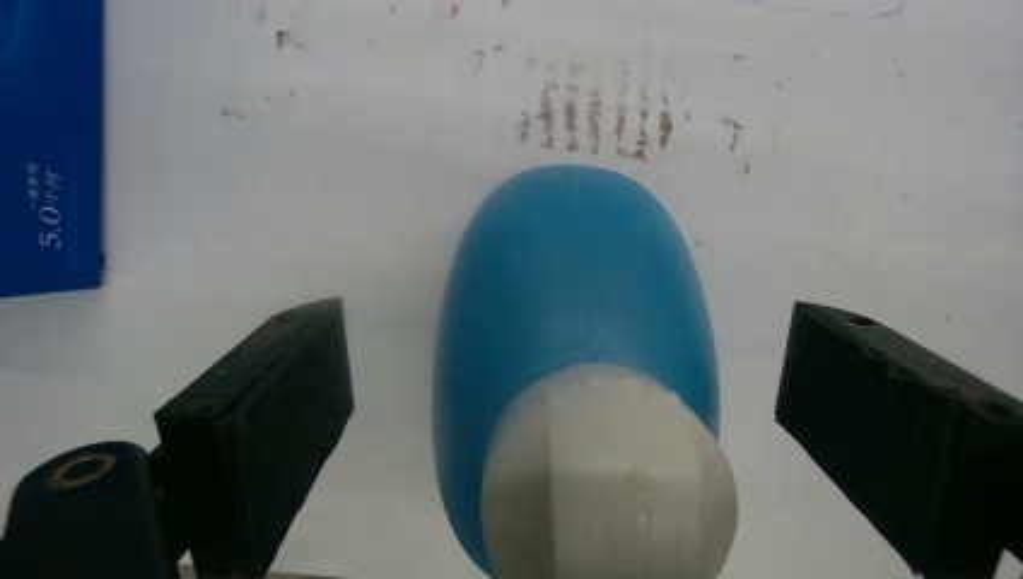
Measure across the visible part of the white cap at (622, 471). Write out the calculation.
True size ≈ 2.9 cm
Edge pixels: (486, 471), (729, 471)
Size in pixels = 729 - 486 = 243 px
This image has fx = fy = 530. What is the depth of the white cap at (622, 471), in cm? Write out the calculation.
Depth = focal length * true size / size in pixels = 530 * 2.9 / 243 = 6.3 cm
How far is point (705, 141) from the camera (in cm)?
24.8
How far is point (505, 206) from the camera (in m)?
0.10
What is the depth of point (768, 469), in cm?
26.6
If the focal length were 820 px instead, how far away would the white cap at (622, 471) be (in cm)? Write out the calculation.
Depth = focal length * true size / size in pixels = 820 * 2.9 / 243 = 9.8 cm
